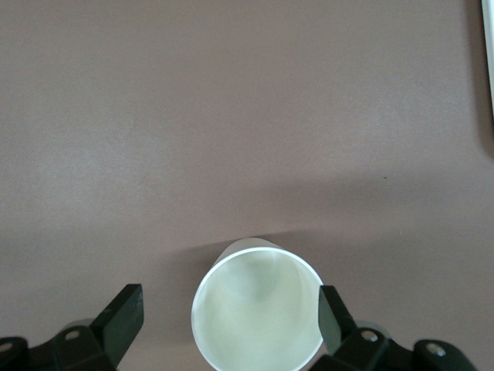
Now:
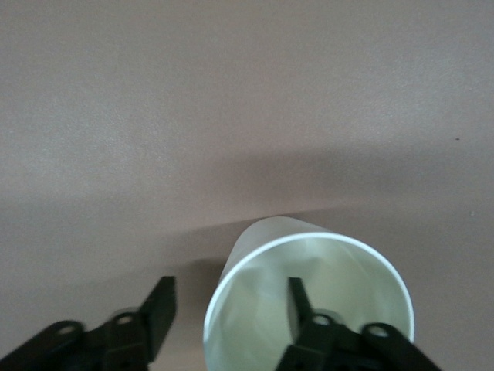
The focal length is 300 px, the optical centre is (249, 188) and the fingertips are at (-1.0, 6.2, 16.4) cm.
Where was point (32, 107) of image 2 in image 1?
[69, 159]
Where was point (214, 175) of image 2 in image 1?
[204, 206]
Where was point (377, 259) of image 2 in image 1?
[311, 274]
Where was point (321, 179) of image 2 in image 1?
[284, 209]
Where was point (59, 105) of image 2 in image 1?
[89, 157]
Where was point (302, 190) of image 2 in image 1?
[269, 217]
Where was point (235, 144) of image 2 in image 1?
[219, 184]
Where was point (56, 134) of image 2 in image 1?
[87, 178]
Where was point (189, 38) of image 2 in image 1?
[187, 107]
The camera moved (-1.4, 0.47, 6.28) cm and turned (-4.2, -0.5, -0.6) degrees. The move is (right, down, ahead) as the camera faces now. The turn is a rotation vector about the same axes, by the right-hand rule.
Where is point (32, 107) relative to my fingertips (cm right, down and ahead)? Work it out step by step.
In image 1: (69, 159)
Lens distortion: small
Without the rotation = (69, 159) rotated by (4.2, 0.5, 0.6) degrees = (71, 135)
Shift in x = 71 - 32 = 39 px
Pixels from centre = 71 - 249 = -178 px
Depth = (focal length * move right - pixels from centre * move ahead) / shift = (300 * (-1.4) - (-178) * 6.28) / 39 = (-420 - (-1117.84)) / 39 = 697.84 / 39 = 17.9 cm
Right of the camera ~ -13.1 cm
Down from the camera ~ -4.9 cm
From the fingertips = (right, down, depth) - fingertips = (-13.1, -4.9, 17.9) - (-1.0, 6.2, 16.4) = (-12.1, -11.1, 1.5) cm
Is that point where the fingertips would close? no
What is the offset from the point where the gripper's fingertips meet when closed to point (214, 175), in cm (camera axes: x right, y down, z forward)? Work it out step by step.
In image 1: (204, 206)
Lens distortion: small, but the parallax is too slight for a reliable depth
Depth by eye ~ 18.2 cm
Right of the camera = (x - centre x) * depth / focal length = (214 - 249) * 18.2 / 300 = -2.1 cm
Down from the camera = (y - centre y) * depth / focal length = (175 - 188) * 18.2 / 300 = -0.8 cm
From the fingertips = (right, down, depth) - fingertips = (-2.1, -0.8, 18.2) - (-1.0, 6.2, 16.4) = (-1.1, -7.0, 1.8) cm
Is that point where the fingertips would close? no
